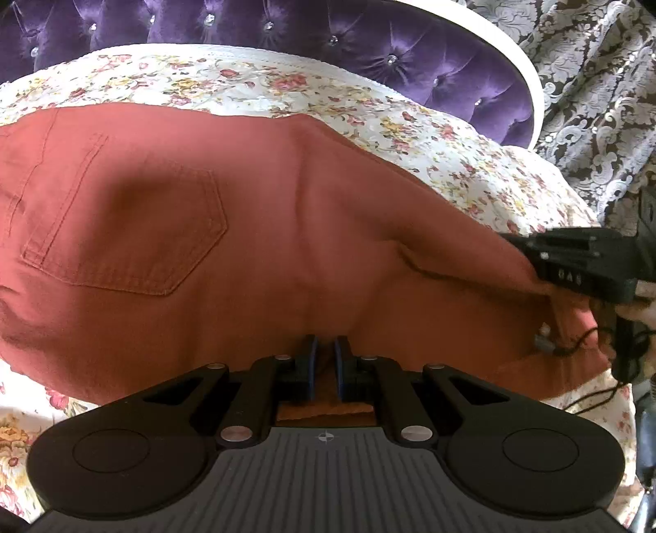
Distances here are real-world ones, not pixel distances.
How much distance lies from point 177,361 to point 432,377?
111 mm

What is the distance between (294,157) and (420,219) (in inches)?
4.13

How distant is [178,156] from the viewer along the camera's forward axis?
18.6cm

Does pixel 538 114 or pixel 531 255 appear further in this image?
pixel 538 114

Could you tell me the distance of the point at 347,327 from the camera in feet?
0.548

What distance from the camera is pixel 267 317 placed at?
0.158 meters

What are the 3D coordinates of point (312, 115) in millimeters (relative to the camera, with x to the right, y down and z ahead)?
(-15, -173, 300)

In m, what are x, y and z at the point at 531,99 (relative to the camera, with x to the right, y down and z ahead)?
(0.439, -0.376, 0.464)

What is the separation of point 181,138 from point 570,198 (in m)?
0.773

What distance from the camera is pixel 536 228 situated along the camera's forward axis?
1.172 feet

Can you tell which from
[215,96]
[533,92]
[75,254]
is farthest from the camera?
[533,92]

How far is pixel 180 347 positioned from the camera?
0.134 metres

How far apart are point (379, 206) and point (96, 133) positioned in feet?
0.694

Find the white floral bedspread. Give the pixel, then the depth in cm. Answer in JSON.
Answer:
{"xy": [369, 111], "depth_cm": 35.7}

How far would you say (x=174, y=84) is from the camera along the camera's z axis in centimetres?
26.8

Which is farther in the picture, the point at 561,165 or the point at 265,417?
the point at 561,165

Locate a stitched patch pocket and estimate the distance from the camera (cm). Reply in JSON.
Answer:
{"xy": [127, 230], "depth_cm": 14.7}

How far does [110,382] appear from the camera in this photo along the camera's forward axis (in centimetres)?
11.2

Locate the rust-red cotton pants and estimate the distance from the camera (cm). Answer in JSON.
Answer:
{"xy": [254, 230], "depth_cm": 18.2}

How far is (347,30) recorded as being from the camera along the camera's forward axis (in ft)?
1.197
